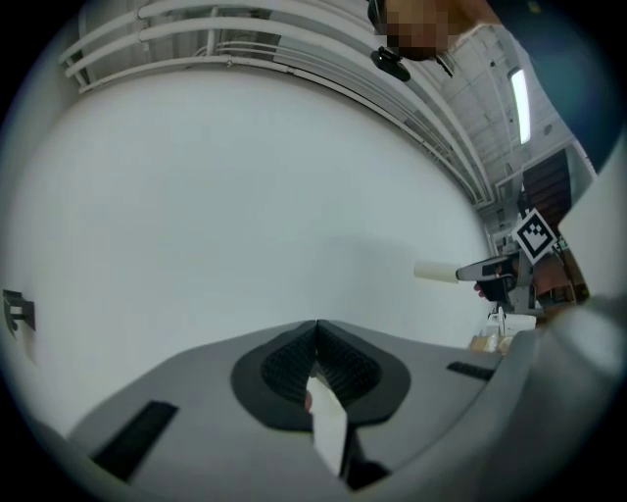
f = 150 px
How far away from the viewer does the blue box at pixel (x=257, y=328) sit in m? I don't see a blue box.
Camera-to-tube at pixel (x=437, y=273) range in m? 0.259 m
